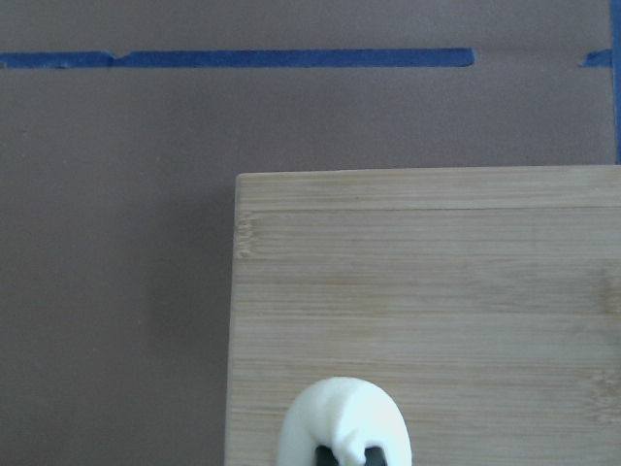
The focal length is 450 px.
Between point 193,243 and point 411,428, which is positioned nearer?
point 411,428

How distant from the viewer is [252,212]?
8.43 inches

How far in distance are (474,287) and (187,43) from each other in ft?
0.65

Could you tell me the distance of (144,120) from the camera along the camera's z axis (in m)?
0.25

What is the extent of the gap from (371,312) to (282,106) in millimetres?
118

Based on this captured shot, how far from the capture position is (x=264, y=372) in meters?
0.20

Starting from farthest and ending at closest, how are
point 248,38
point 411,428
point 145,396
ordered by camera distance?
point 248,38
point 145,396
point 411,428

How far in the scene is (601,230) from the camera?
0.20 metres

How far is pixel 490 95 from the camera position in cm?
22.9

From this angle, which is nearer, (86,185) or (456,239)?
(456,239)

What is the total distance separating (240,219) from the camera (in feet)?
0.70

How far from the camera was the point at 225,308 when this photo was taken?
226mm

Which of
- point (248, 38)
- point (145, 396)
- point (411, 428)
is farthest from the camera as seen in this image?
point (248, 38)

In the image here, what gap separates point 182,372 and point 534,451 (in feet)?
0.53

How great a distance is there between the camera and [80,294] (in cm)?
23.5

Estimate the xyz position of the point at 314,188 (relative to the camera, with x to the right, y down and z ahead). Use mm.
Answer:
(1, -20, 213)

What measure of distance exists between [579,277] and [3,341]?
0.28 meters

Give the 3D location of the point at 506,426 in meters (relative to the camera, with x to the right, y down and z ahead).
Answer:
(0.082, 0.082, 0.188)

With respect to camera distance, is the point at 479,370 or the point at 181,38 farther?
the point at 181,38

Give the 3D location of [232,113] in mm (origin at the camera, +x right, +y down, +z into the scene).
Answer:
(-43, -64, 242)

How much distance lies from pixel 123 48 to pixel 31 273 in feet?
0.44

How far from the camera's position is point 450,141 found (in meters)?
0.23

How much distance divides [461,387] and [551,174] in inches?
4.10
